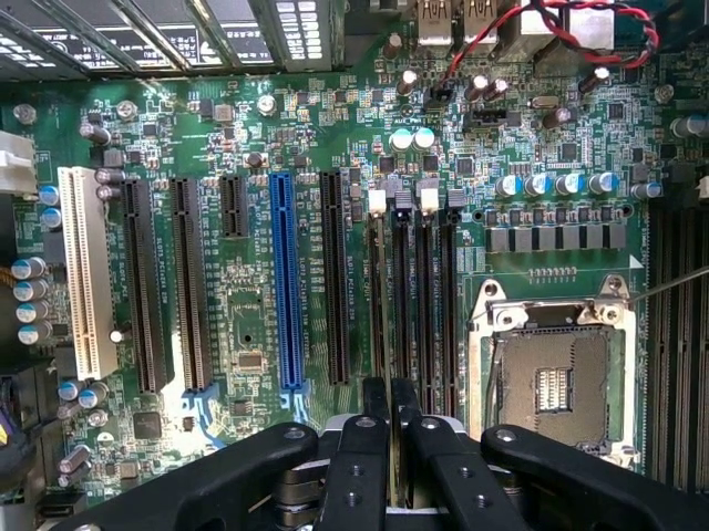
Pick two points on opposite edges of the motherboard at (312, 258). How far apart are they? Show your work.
Real span ~ 27.0 cm
Edges: (24, 276), (648, 239)
Span in the image = sqrt((648 - 24)**2 + (276 - 239)**2) = 625 px
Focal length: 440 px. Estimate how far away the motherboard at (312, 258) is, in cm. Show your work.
Depth = focal length * real span / span in the image = 440 * 27.0 / 625 = 19.0 cm
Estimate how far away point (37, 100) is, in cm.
18.0
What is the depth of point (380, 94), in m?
0.184
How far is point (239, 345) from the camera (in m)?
0.193
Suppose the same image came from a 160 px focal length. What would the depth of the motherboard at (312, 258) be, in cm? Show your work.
Depth = focal length * real span / span in the image = 160 * 27.0 / 625 = 6.9 cm
